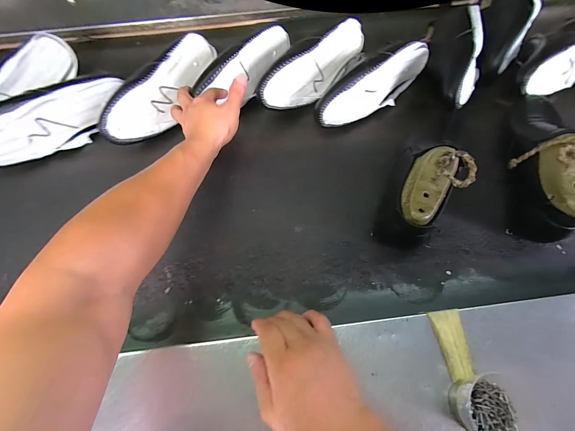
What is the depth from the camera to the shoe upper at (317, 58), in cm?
50.0
